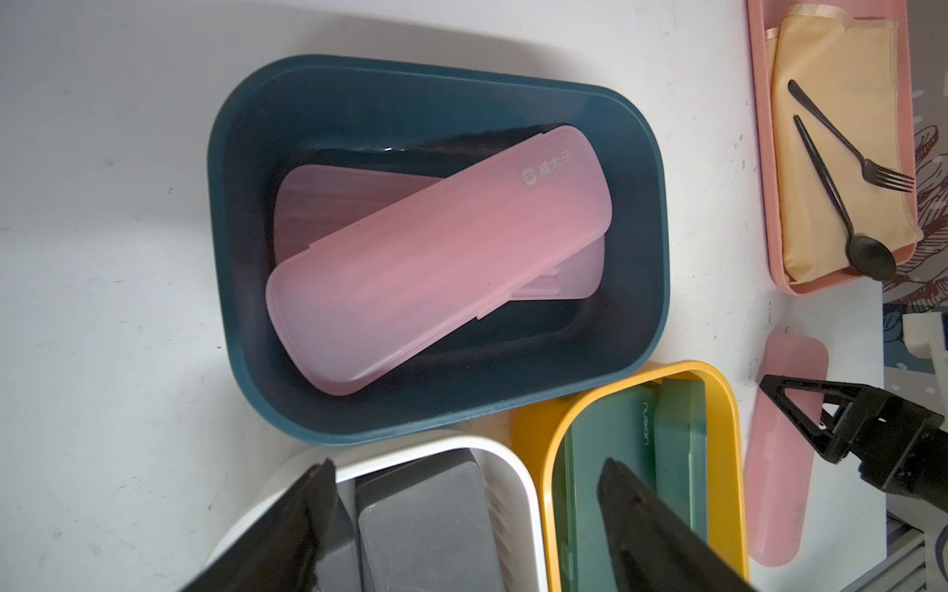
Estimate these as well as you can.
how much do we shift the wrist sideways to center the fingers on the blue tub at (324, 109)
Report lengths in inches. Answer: Just about 3 in to the left.
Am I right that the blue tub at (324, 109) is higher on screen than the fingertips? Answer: Yes.
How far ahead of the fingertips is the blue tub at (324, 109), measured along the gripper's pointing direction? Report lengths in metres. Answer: The blue tub at (324, 109): 0.13 m.
